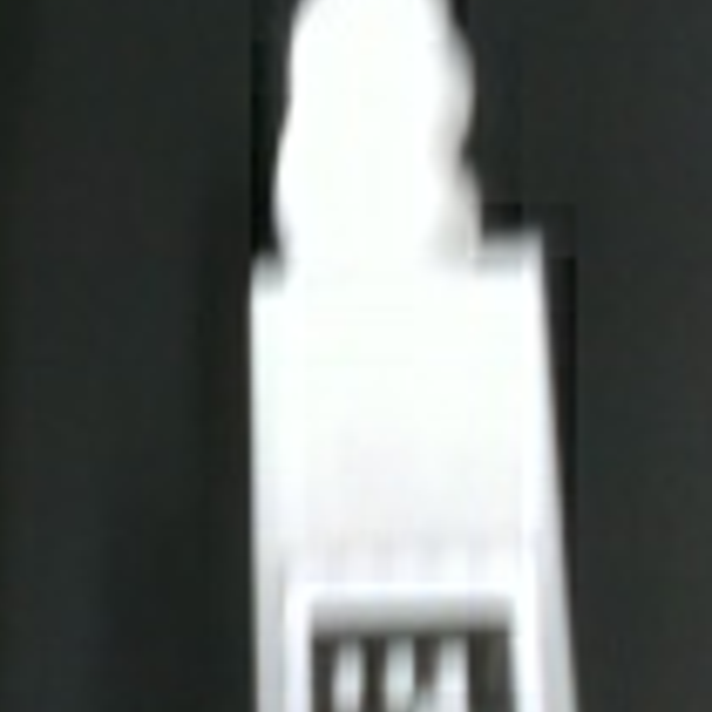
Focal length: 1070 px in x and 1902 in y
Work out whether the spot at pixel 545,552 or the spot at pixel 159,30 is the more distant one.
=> the spot at pixel 159,30
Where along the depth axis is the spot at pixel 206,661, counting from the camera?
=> ~13.2 centimeters
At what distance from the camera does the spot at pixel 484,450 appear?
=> ~10.8 centimeters
